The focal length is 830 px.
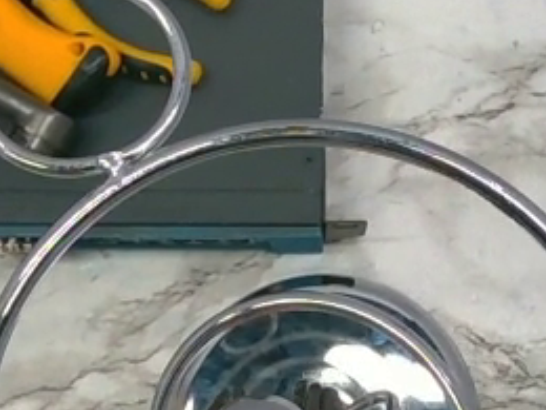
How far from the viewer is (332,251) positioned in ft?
1.348

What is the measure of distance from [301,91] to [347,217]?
70 millimetres

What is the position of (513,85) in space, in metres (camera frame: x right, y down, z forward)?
(0.124, -0.061, 0.426)

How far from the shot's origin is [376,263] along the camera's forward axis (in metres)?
0.408

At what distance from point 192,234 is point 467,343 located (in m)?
0.144

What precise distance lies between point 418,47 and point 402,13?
0.020 meters

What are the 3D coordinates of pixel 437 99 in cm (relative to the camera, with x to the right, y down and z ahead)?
(8.5, -5.3, 42.7)

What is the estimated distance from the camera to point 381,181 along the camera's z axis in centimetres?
41.8

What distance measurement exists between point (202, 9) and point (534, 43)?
171 mm

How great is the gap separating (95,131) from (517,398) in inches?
9.30

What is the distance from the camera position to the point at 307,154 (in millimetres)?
378

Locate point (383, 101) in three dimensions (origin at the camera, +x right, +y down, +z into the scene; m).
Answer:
(0.057, -0.052, 0.428)

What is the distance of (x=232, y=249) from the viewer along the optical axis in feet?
1.359

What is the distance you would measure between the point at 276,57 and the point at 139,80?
0.064 meters

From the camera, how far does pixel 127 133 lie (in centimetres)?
38.6

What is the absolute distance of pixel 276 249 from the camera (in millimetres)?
407

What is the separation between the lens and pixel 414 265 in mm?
407

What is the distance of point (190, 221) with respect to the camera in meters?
0.375
